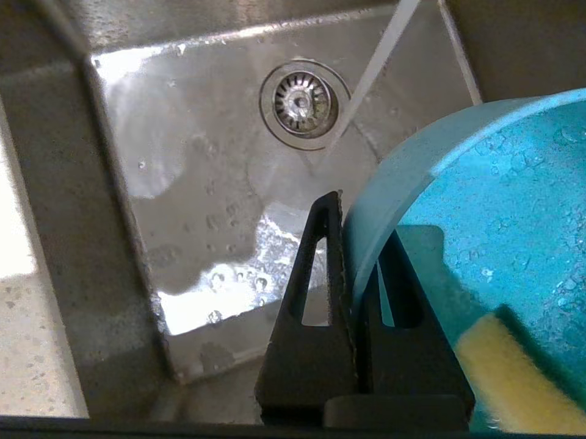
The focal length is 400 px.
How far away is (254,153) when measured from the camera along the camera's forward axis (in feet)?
1.533

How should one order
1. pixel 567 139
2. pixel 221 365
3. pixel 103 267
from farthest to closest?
pixel 221 365 > pixel 103 267 > pixel 567 139

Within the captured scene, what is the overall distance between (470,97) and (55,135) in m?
0.474

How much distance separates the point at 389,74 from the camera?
50.9 centimetres

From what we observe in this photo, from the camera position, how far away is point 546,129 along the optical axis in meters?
0.127

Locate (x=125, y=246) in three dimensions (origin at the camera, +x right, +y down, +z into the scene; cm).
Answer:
(-16.8, 2.7, 40.7)

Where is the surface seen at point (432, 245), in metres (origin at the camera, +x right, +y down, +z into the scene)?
(0.055, 0.010, 0.154)

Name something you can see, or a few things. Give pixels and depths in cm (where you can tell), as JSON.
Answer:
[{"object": "sponge", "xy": [517, 377]}, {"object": "drain strainer", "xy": [303, 103], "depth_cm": 48.8}, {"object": "bowl", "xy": [553, 200], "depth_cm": 14.5}]

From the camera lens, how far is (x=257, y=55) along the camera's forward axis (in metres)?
0.484

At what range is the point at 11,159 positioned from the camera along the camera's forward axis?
22.5 cm

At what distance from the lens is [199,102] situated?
1.520ft

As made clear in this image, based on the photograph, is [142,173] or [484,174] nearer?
[484,174]

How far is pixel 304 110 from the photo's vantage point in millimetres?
487

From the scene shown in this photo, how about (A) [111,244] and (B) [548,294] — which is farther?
(A) [111,244]

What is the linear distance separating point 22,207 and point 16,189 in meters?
0.011

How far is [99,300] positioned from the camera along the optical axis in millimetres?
292

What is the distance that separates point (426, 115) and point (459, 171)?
40.9 centimetres

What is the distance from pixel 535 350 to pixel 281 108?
1.283 feet
